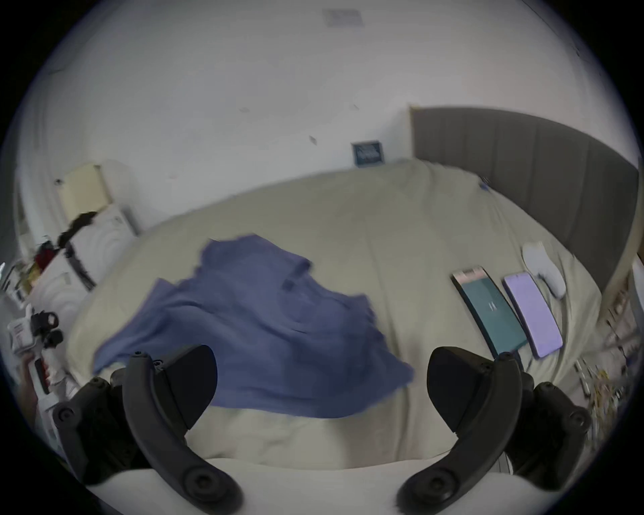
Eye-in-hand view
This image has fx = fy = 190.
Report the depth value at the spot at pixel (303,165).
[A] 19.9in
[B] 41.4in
B
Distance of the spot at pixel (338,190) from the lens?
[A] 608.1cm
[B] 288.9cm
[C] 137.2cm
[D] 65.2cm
D
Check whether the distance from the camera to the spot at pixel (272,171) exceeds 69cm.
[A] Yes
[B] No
A
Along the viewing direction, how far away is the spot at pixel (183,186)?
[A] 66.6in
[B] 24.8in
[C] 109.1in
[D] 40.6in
D
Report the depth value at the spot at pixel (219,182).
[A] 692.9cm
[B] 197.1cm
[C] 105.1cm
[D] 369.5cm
C
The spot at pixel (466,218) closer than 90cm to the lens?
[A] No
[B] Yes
B
